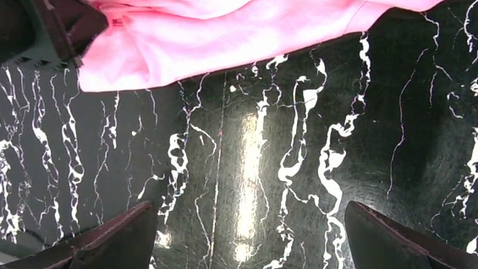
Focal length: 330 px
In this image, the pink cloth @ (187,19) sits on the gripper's left.
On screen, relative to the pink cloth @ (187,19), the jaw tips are lower.
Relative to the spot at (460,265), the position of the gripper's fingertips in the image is higher.
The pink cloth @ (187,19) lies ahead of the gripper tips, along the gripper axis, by 24.1 centimeters.
